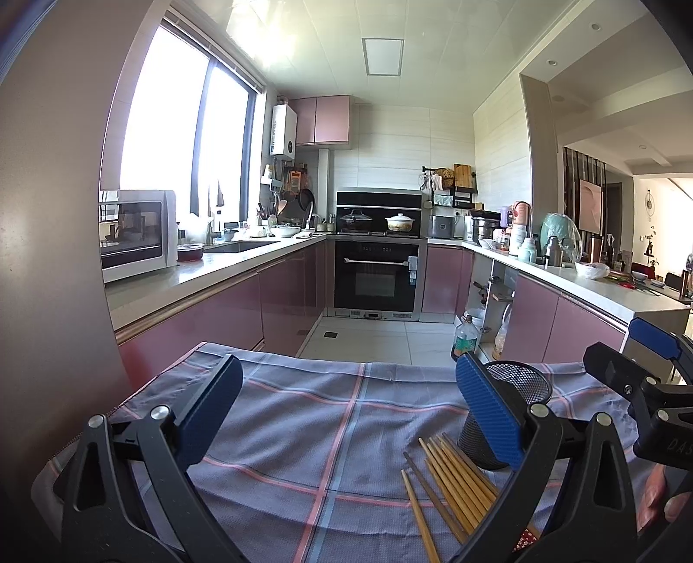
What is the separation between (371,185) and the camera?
2.76 meters

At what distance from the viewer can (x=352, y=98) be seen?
2.39 m

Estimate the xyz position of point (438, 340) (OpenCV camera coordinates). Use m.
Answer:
(0.740, 0.503, 2.084)

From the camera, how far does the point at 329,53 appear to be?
1526mm

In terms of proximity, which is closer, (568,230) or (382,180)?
(568,230)

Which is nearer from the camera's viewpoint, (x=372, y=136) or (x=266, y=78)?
(x=266, y=78)

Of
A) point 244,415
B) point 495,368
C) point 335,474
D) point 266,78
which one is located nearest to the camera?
point 335,474

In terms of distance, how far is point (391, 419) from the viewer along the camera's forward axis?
299 mm

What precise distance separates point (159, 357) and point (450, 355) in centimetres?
184.3

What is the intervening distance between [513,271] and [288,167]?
2348mm

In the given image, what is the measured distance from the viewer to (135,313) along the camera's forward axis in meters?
0.42

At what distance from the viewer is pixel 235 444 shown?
0.781 feet

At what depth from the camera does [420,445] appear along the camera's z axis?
25.4cm

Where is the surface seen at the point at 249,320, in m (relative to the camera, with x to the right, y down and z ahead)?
(-0.391, 0.159, 0.990)

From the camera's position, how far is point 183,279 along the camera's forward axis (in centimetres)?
60.7

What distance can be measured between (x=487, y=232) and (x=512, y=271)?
0.67 meters

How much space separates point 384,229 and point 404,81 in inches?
59.31

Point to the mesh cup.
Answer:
(531, 383)
